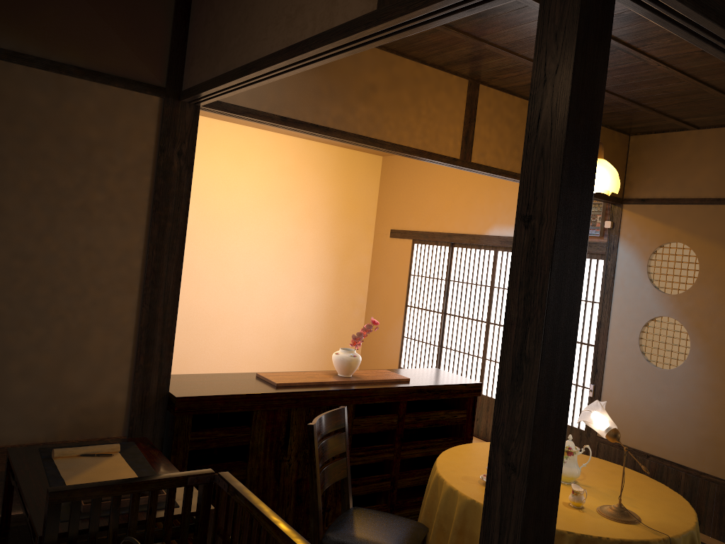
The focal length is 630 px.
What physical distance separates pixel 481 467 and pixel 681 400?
2311mm

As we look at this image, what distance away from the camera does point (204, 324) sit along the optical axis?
7.02 metres

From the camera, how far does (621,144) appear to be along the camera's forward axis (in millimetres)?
5342

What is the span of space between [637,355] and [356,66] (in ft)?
11.0

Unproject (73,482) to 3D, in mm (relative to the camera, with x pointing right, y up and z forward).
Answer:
(-1126, -888, 2442)

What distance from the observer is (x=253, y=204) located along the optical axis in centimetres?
727

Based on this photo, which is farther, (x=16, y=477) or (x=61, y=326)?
(x=61, y=326)

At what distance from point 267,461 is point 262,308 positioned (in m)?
4.03

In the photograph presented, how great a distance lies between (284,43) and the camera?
7.43 ft

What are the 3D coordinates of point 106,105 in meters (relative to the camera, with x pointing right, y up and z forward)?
(-1.21, 0.70, 2.96)

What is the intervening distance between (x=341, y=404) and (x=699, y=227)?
3.16 m

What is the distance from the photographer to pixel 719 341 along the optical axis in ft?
15.3

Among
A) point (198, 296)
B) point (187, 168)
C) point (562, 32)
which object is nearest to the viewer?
point (562, 32)

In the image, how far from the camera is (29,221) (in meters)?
2.81

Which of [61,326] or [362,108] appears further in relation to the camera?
[362,108]

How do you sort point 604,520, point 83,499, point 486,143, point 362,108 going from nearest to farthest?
point 83,499
point 604,520
point 362,108
point 486,143

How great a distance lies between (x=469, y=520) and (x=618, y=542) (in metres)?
0.65

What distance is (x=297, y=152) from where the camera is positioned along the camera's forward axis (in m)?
7.55

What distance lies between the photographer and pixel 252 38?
2.50 m

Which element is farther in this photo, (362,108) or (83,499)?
(362,108)

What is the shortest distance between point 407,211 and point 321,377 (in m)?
4.16

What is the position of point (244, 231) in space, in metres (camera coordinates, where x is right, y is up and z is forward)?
(-1.36, 0.25, 7.22)

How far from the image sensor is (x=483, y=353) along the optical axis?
6602 mm
